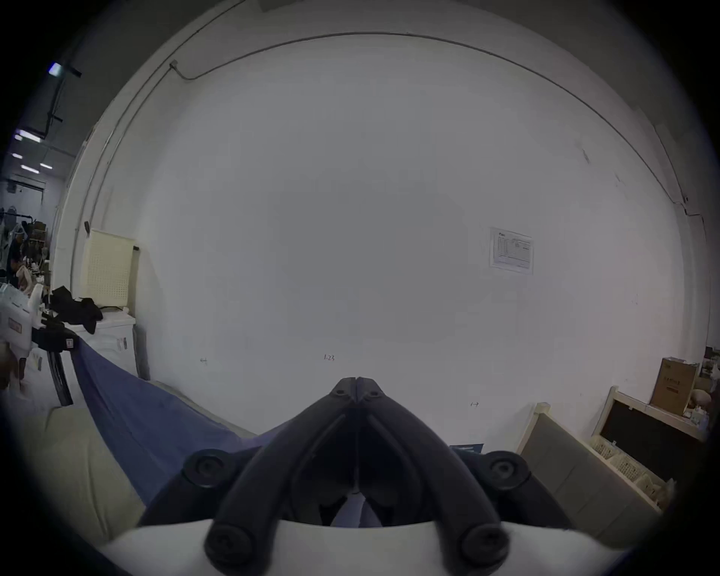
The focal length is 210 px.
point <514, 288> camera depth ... 0.701 meters
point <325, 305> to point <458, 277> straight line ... 0.501 meters
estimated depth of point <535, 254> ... 0.693 meters
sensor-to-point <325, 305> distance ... 0.774 meters
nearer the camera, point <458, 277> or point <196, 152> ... point <458, 277>
